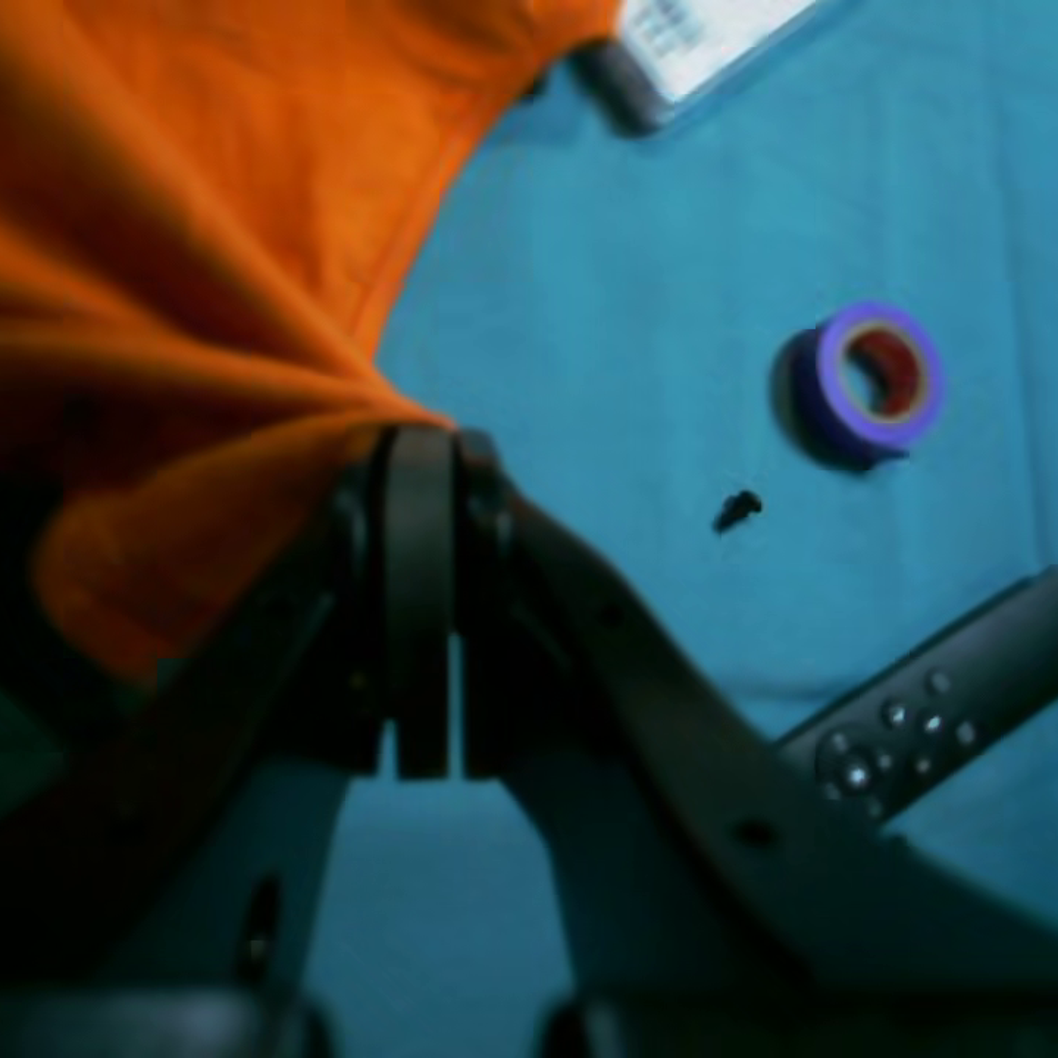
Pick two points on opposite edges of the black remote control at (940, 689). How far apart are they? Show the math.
Actual size: about 4.2 cm
Opposite edges: (914, 649), (983, 752)
Size in the image = sqrt((983 - 914)^2 + (752 - 649)^2) = 124 px
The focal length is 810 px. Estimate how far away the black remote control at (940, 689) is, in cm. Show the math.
Depth = focal length * actual size / size in the image = 810 * 4.2 / 124 = 27.4 cm
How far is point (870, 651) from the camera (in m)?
0.278
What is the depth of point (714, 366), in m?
0.278
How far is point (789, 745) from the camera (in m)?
0.254
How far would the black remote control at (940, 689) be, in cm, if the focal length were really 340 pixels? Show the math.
Depth = focal length * actual size / size in the image = 340 * 4.2 / 124 = 11.5 cm
